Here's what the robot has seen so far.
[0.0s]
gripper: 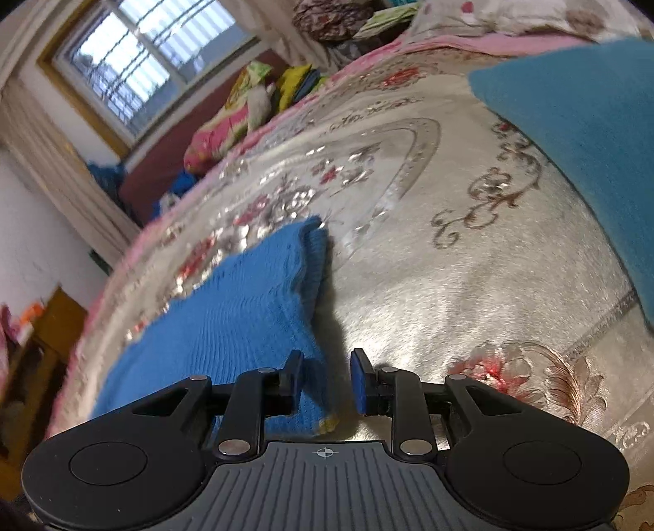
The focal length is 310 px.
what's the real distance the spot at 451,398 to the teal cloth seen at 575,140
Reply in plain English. About 17.5 centimetres.
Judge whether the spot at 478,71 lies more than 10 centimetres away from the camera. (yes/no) Yes
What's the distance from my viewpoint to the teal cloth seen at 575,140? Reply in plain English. 13.4 centimetres from the camera.
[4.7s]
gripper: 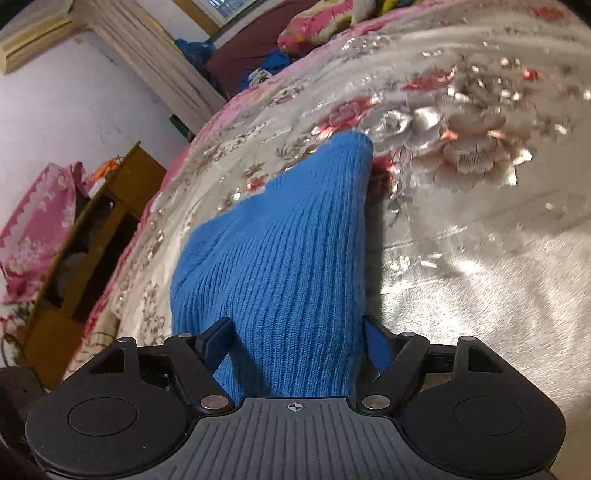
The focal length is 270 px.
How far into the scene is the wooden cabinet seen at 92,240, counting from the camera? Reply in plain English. The wooden cabinet seen at 92,240 sits about 107.0 centimetres away.
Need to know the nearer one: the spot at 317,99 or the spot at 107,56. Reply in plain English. It looks like the spot at 317,99 is nearer.
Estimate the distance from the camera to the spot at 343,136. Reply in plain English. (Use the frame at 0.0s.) The camera is 49.6 centimetres from the spot at 343,136.
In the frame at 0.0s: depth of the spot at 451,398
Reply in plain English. 7.6 centimetres, roughly.
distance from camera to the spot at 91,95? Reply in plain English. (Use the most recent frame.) The depth is 145.8 centimetres.
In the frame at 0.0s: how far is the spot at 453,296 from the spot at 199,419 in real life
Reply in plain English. I'd say 14.9 centimetres.
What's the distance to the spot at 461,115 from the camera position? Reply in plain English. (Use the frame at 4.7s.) About 21.4 centimetres.
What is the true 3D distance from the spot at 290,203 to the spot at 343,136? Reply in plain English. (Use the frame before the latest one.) Looks like 17.4 centimetres.
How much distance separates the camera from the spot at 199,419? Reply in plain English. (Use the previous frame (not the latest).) Close to 6.9 centimetres.
